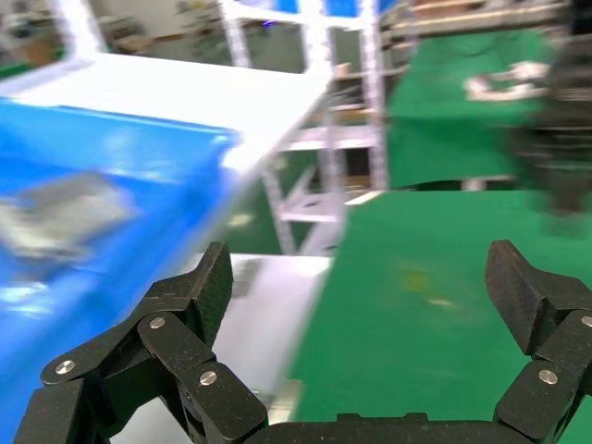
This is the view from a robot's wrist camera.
**Question:** Depth estimate for pixel <544, 254>, please. In cm, please.
**Answer:** Close to 63.9 cm.

**Question:** For this image, determine the depth of pixel <80, 27>. In cm, please.
**Answer:** Pixel <80, 27> sits about 79.0 cm away.

**Question:** By how much does the camera's distance to pixel <413, 289> exceed its distance to pixel <129, 121> (cm)?
**Answer:** Approximately 21.8 cm.

**Question:** Which of the two, pixel <390, 226> or pixel <325, 228>, is further from the camera?
**Answer:** Pixel <325, 228> is more distant.

**Question:** What is the distance between the camera and pixel <30, 229> (cm)?
**Answer:** Maybe 33.1 cm.

**Question:** Measure how far pixel <325, 228> and pixel <129, 121> are from each other. In cm, please.
**Answer:** ~139.1 cm

